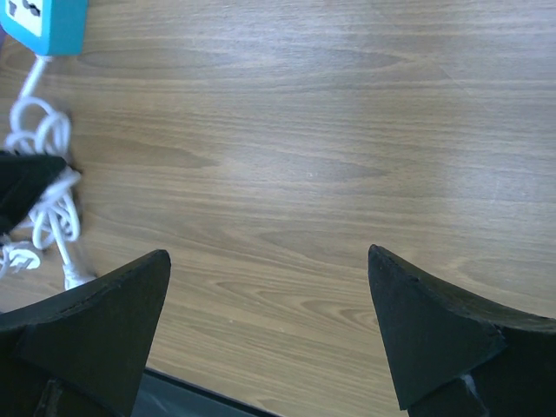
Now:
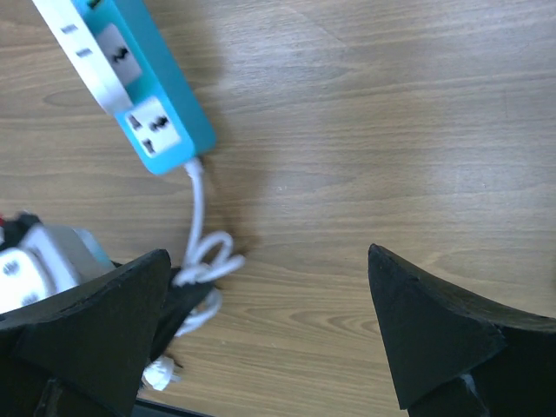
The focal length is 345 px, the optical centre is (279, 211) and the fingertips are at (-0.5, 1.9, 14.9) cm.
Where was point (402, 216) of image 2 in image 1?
[433, 217]
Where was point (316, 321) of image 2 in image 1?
[328, 311]
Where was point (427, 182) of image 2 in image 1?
[465, 184]
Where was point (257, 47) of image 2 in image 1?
[307, 25]
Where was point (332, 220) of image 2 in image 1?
[359, 212]
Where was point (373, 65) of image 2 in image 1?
[427, 57]
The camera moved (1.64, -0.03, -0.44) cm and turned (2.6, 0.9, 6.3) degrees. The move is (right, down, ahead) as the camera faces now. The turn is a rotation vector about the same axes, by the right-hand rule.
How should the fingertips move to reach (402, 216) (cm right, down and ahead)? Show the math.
In image 1: (433, 217)
Lens distortion: small
Without the rotation = (433, 217) rotated by (-2.6, -0.9, -6.3) degrees = (427, 216)
Shift in x = 427 - 402 = 25 px
Pixels from centre = 427 - 279 = 148 px
Depth = (focal length × move right - pixels from centre × move ahead) / shift = (345 × 1.64 - 148 × (-0.44)) / 25 = (565.8 - (-65.12)) / 25 = 630.92 / 25 = 25.2 cm
Right of the camera = (x - centre x) × depth / focal length = (402 - 279) × 25.2 / 345 = 9.0 cm
Down from the camera = (y - centre y) × depth / focal length = (216 - 211) × 25.2 / 345 = 0.4 cm
From the fingertips = (right, down, depth) - fingertips = (9.0, 0.4, 25.2) - (-0.5, 1.9, 14.9) = (9.5, -1.5, 10.3) cm
Would closing now pinch that exact spot? no
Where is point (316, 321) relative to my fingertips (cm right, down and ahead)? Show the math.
In image 1: (328, 311)
Lens distortion: small
Without the rotation = (328, 311) rotated by (-2.6, -0.9, -6.3) degrees = (335, 322)
Shift in x = 335 - 316 = 19 px
Pixels from centre = 335 - 279 = 56 px
Depth = (focal length × move right - pixels from centre × move ahead) / shift = (345 × 1.64 - 56 × (-0.44)) / 19 = (565.8 - (-24.64)) / 19 = 590.44 / 19 = 31.1 cm
Right of the camera = (x - centre x) × depth / focal length = (316 - 279) × 31.1 / 345 = 3.3 cm
Down from the camera = (y - centre y) × depth / focal length = (321 - 211) × 31.1 / 345 = 9.9 cm
From the fingertips = (right, down, depth) - fingertips = (3.3, 9.9, 31.1) - (-0.5, 1.9, 14.9) = (3.8, 8.0, 16.2) cm
Would closing now pinch that exact spot? no
